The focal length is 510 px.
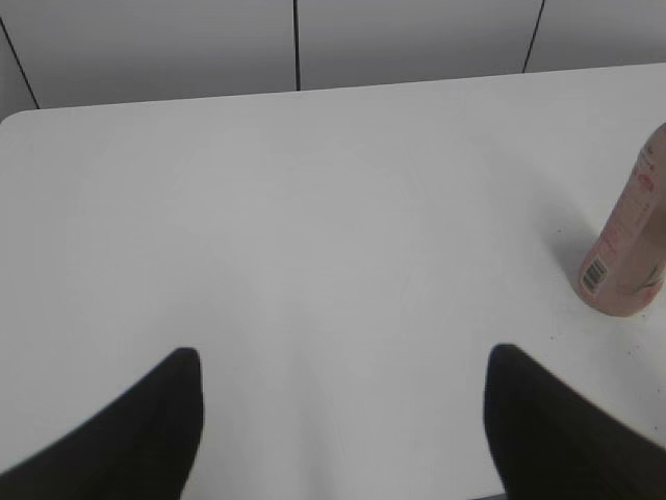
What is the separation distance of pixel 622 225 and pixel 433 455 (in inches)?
8.48

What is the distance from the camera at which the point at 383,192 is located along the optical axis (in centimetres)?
53.5

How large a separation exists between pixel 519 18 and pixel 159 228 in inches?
22.50

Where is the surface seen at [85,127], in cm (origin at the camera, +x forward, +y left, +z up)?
(60.0, 29.2, 12.6)

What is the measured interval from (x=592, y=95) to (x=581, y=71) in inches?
2.66

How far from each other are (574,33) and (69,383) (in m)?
0.77

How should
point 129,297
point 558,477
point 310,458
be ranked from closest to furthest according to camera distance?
point 558,477 < point 310,458 < point 129,297

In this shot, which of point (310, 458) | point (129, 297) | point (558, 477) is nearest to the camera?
point (558, 477)

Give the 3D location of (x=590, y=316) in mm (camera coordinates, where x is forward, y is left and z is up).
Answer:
(426, -211, -67)

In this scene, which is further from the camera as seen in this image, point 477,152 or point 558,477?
point 477,152

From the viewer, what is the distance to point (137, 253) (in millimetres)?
455

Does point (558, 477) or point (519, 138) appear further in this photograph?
point (519, 138)

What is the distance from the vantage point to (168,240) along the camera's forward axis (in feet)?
1.54

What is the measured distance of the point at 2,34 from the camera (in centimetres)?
63.6

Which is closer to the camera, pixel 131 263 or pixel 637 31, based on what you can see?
pixel 131 263

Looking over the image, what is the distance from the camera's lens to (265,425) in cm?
34.5

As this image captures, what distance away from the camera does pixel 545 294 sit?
441 millimetres

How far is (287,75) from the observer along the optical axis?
724mm

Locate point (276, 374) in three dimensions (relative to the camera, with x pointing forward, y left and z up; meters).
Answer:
(0.373, 0.044, -0.101)

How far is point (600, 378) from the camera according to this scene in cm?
38.3

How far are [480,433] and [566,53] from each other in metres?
0.64

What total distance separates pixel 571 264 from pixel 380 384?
8.80 inches

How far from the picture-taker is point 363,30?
700mm
